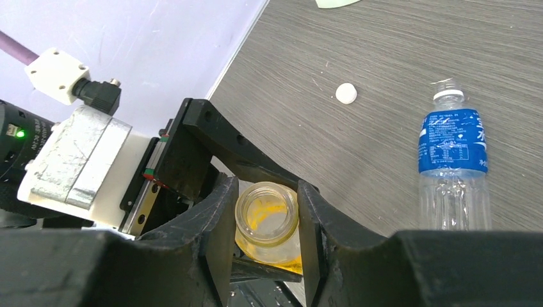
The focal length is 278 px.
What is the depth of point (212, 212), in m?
0.095
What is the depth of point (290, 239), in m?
0.150
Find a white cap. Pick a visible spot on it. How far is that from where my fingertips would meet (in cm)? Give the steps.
Where the fingertips would meet: pixel (267, 185), depth ≈ 14.9 cm
White cap: pixel (346, 94), depth ≈ 43.7 cm
Ahead = object depth - fingertip depth = 43.7 - 14.9 = 28.8 cm
Right of the fingertips ≈ 11.9 cm
Down from the fingertips ≈ -11.2 cm
Total distance = sqrt(ahead^2 + right^2 + down^2) = sqrt(28.8^2 + 11.9^2 + (-11.2)^2) = 33.1 cm
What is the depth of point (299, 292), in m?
0.417
